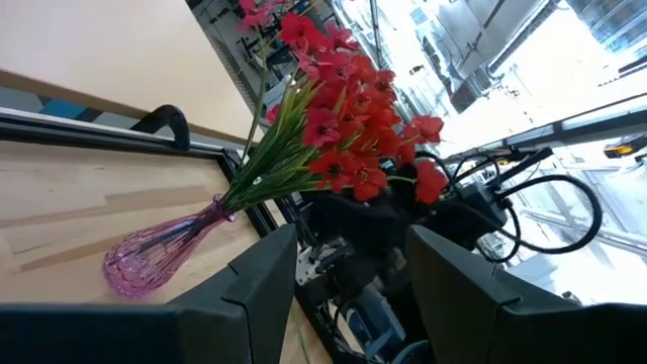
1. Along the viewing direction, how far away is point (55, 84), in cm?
43.8 cm
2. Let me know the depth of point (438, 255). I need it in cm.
8.2 cm
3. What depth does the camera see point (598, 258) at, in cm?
362.2 cm
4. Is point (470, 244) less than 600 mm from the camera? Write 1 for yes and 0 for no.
1
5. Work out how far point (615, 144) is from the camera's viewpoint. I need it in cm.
268.8 cm
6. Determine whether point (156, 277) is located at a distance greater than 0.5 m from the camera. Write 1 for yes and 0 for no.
0
